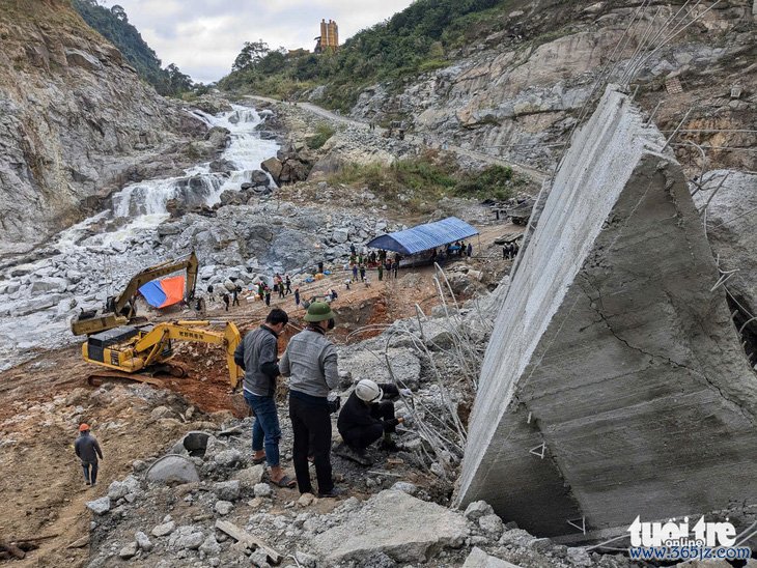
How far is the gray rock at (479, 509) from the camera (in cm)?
299.1
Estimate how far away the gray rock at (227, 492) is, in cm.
385.4
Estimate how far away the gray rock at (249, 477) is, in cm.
410.9
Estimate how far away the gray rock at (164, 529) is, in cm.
352.9
